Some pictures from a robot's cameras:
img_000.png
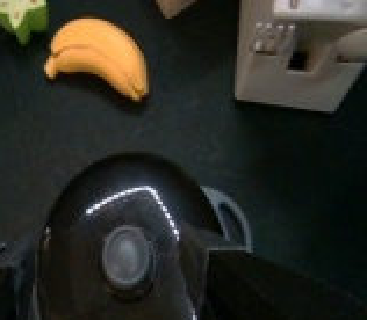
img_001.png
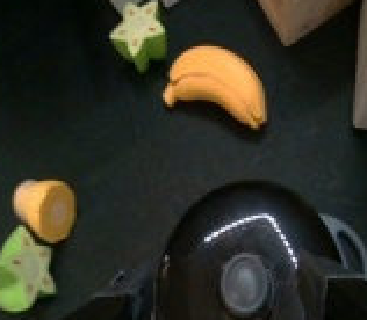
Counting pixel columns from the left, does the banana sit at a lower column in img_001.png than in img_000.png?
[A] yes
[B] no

[B] no

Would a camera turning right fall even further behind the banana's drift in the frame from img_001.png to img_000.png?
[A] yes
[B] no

[A] yes

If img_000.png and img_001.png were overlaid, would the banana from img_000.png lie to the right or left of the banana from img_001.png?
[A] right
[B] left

[B] left

